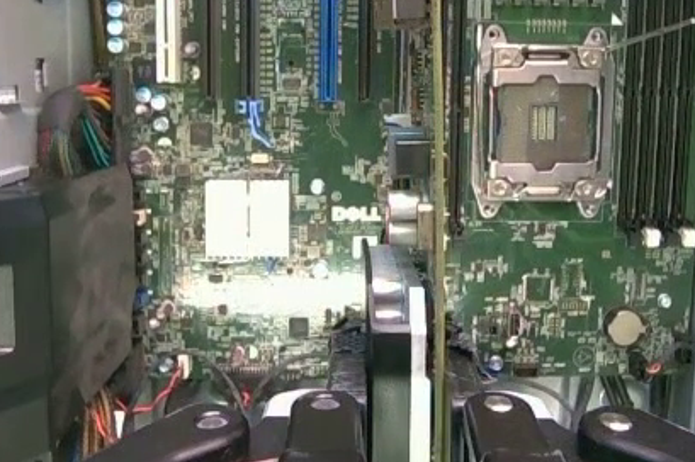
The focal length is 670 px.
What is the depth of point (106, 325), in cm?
30.0
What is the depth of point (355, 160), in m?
0.359
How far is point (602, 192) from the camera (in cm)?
36.3
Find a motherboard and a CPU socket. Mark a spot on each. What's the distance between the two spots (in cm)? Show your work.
Motherboard: at (272, 106), depth ≈ 35.4 cm
CPU socket: at (544, 97), depth ≈ 35.8 cm
Gap in the image plane ≈ 14.5 cm
Depth gap = 35.8 - 35.4 = 0.4 cm
Straight-line distance = sqrt(gap in the image plane^2 + depth gap^2) = sqrt(14.5^2 + 0.4^2) = 14.5 cm
